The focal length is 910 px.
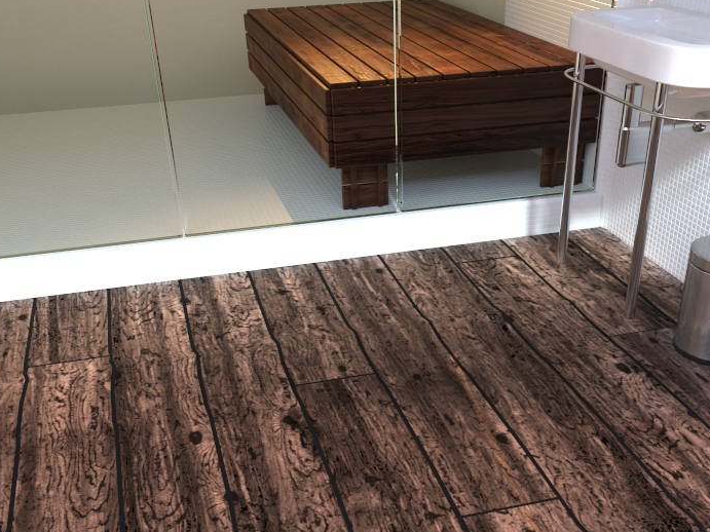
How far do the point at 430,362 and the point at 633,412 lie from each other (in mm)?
521

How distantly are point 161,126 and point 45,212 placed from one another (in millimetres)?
418

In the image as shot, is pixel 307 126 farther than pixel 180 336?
Yes

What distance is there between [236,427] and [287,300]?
67 centimetres

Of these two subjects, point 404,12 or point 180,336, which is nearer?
point 180,336

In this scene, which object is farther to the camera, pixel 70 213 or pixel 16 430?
pixel 70 213

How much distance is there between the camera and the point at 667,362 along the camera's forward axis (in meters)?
2.26

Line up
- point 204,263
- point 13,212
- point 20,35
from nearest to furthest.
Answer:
point 20,35 < point 13,212 < point 204,263

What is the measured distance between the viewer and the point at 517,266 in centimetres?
284

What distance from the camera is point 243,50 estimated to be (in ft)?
8.59

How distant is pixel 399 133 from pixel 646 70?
92 centimetres

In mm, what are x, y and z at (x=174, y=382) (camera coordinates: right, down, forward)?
(-448, 290, 2256)

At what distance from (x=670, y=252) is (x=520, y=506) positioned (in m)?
1.27

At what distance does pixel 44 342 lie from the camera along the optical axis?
8.13ft

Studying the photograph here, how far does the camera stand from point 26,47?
2478 mm

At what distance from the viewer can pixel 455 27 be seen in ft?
9.00

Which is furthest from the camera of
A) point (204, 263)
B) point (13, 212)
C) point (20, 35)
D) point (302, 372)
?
point (204, 263)

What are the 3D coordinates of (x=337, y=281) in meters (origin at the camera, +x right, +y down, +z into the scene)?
(-0.05, 0.05, 2.78)

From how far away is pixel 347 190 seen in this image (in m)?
2.87

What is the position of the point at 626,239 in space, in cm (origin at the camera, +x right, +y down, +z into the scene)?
(89, -9, 299)

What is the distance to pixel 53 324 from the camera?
8.46 ft

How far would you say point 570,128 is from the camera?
2.58 meters

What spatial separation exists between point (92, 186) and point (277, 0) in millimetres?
745
